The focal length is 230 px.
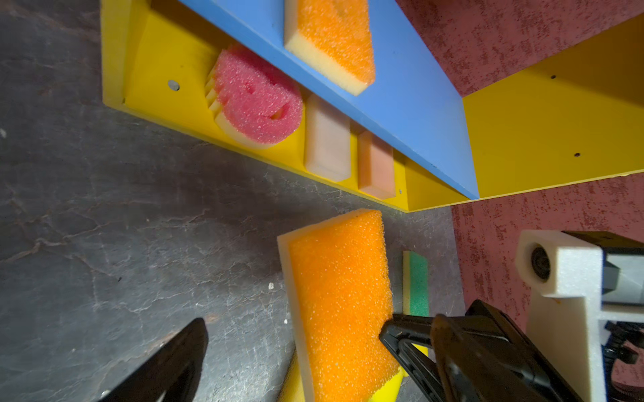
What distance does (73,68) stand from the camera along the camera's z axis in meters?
0.181

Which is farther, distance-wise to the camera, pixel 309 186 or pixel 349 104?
pixel 309 186

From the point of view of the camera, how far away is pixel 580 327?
12.2 cm

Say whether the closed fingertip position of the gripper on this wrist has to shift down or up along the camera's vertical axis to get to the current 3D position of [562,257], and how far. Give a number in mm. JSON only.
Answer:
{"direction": "up", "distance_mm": 22}

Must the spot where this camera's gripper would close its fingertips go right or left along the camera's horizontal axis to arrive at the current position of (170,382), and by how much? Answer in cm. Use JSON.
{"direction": "left", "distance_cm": 4.7}

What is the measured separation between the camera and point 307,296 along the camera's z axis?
122 millimetres

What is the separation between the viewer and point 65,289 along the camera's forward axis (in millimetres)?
157

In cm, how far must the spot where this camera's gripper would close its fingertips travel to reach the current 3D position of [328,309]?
3.7

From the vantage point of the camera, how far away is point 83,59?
7.34 inches

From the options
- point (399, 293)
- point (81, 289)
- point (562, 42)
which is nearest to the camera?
point (81, 289)

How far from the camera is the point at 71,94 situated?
17.7cm

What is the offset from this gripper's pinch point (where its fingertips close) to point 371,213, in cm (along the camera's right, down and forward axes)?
(3.6, -4.2, 5.9)

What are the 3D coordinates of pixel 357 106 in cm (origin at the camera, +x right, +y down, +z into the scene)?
(3.1, -7.2, 18.7)

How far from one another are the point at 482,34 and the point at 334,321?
72.2 cm

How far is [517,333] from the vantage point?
0.160 m

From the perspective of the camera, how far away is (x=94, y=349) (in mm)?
162

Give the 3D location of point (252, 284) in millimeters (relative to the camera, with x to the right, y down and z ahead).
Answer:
(-74, 86, 246)

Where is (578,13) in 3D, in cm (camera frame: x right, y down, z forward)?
(58.1, -39.0, 50.7)

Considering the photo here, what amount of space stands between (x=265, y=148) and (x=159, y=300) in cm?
17.3

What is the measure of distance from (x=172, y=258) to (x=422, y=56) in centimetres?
40.0

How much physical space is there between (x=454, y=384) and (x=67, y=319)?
0.235m

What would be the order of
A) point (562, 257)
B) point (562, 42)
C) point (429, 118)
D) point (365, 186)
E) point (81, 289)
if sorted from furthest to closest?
point (562, 42) → point (365, 186) → point (429, 118) → point (81, 289) → point (562, 257)

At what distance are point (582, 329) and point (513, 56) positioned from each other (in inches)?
29.86

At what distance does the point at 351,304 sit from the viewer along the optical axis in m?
0.140

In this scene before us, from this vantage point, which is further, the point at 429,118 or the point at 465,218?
the point at 465,218

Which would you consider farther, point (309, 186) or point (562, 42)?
point (562, 42)
